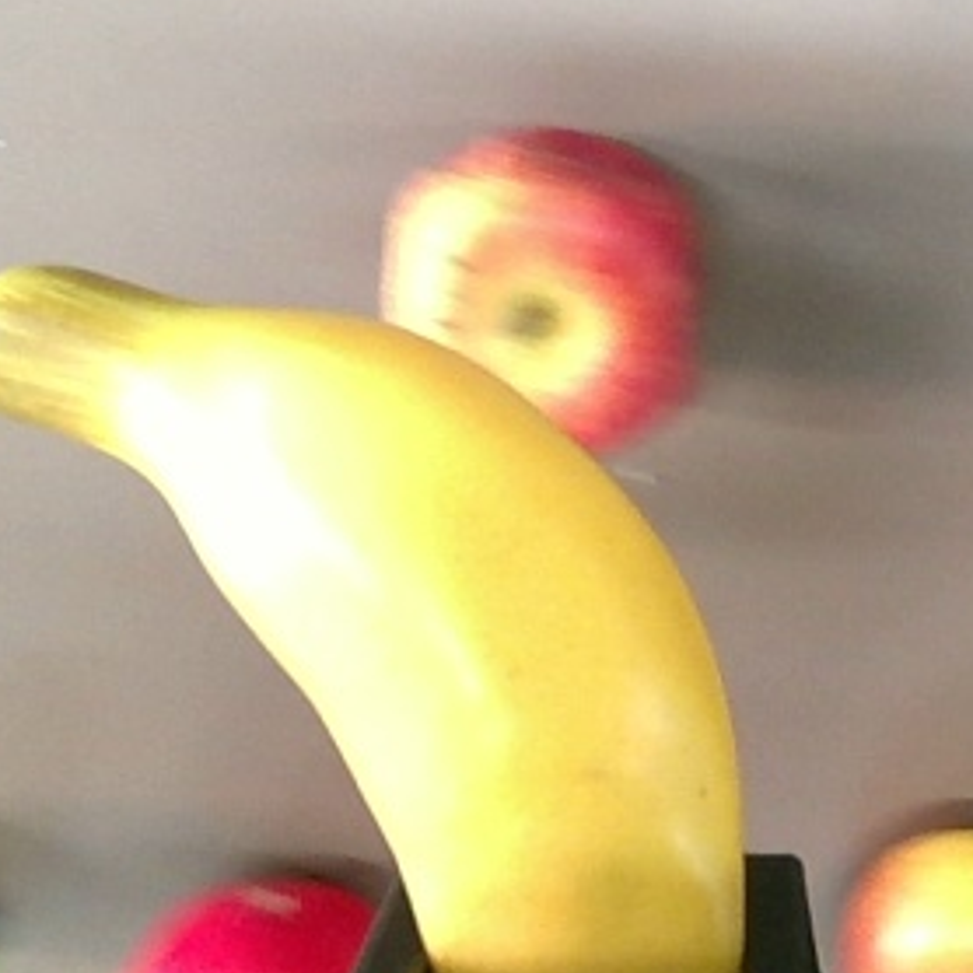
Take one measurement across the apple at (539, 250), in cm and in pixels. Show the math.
Real size ≈ 6.7 cm
Opposite edges: (422, 176), (694, 348)
Size in the image = √((694 − 422)² + (348 − 176)²) = 322 px
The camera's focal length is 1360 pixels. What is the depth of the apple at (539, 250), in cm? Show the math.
Distance from the camera = focal length × real size ÷ size in the image = 1360 × 6.7 ÷ 322 = 28.3 cm
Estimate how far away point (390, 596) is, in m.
0.12
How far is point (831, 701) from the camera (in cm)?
38.3
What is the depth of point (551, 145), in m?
0.30
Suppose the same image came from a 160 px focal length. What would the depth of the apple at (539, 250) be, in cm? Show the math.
Distance from the camera = focal length × real size ÷ size in the image = 160 × 6.7 ÷ 322 = 3.3 cm
